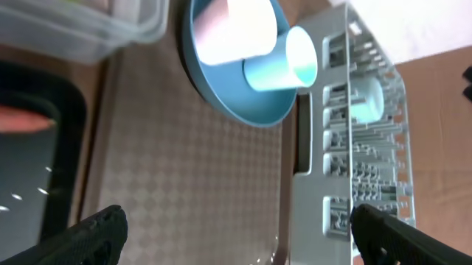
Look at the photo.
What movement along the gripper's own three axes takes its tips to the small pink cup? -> Left by 0.1 inches, then up by 2.5 inches, then forward by 6.9 inches.
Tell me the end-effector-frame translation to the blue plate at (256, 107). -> Right by 1.0 inches, then down by 1.9 inches, then forward by 10.1 inches.
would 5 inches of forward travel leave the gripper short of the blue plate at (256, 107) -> Yes.
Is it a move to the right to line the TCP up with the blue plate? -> Yes.
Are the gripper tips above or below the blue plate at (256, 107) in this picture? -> Below.
